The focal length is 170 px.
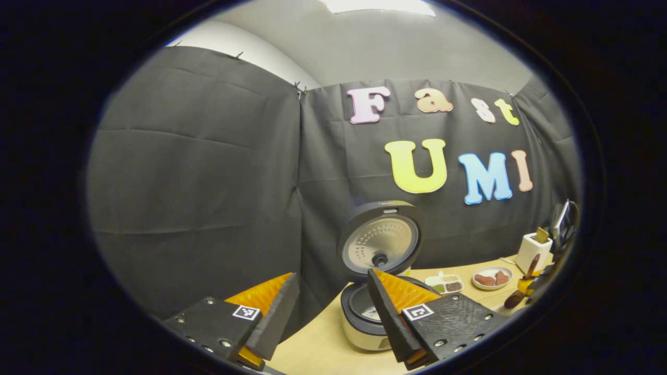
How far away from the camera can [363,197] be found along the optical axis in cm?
87.9

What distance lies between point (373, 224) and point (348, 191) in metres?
0.539

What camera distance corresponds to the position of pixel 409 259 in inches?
15.72

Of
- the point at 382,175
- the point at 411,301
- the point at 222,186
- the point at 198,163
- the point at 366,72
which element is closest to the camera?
the point at 411,301

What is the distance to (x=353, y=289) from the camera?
397mm

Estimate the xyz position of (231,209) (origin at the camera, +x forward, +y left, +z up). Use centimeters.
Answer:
(61.1, 43.4, -9.9)

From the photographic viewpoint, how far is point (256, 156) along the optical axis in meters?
0.778

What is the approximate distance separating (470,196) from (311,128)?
109.3 cm

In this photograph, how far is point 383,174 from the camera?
85.4 cm

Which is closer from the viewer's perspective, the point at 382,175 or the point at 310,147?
the point at 382,175

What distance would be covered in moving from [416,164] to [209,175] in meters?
0.984

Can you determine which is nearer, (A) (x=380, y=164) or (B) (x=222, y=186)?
(B) (x=222, y=186)

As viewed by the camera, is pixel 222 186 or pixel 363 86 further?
pixel 363 86

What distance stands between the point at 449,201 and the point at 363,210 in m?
0.641

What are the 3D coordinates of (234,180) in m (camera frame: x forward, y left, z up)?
(0.645, 0.440, 0.039)

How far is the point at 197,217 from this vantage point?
464 mm

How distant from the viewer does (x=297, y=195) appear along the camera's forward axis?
1.000m

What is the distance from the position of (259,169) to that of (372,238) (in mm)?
664

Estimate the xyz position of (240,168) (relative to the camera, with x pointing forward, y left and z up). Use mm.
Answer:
(683, 432, 107)

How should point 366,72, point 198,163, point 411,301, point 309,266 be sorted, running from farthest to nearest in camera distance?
point 366,72, point 309,266, point 198,163, point 411,301

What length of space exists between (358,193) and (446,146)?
1.924 ft

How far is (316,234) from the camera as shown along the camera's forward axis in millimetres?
955

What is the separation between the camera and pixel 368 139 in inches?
36.36
